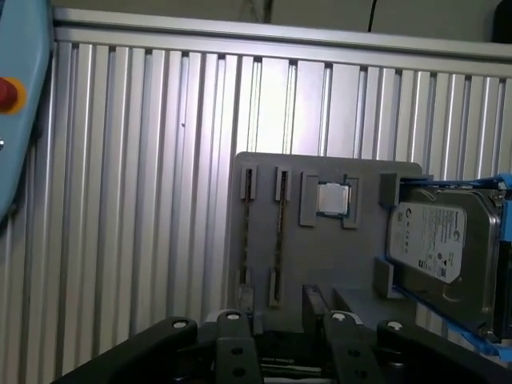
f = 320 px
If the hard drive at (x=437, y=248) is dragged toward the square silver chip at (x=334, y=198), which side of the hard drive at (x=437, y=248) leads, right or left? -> left
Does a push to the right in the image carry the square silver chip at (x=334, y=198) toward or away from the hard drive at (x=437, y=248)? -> toward
